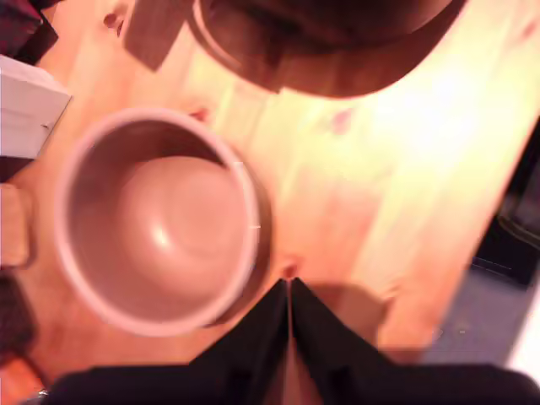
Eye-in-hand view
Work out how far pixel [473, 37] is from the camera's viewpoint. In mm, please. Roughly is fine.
around 263 millimetres
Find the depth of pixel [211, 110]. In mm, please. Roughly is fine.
around 314 millimetres
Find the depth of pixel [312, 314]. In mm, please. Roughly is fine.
around 102 millimetres
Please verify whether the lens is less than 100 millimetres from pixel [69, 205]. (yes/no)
no
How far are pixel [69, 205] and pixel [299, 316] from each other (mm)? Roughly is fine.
around 229 millimetres
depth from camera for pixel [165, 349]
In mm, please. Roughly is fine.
around 337 millimetres
